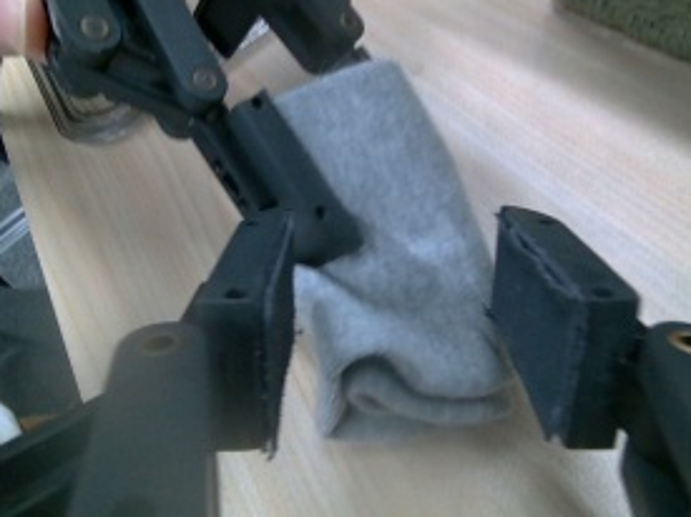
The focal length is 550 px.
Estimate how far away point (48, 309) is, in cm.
28.7
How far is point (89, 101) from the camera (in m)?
0.244
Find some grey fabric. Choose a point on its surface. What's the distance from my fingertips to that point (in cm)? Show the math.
Where the fingertips would meet: at (391, 245), depth ≈ 11.2 cm
Grey fabric: at (390, 302), depth ≈ 11.3 cm
Forward = object depth - fingertip depth = 11.3 - 11.2 = 0.1 cm
Right of the fingertips ≈ 0.0 cm
Down from the fingertips ≈ 1.2 cm
Straight-line distance = √(forward² + right² + down²) = √(0.1² + 0.0² + 1.2²) = 1.2 cm
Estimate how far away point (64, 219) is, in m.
0.211
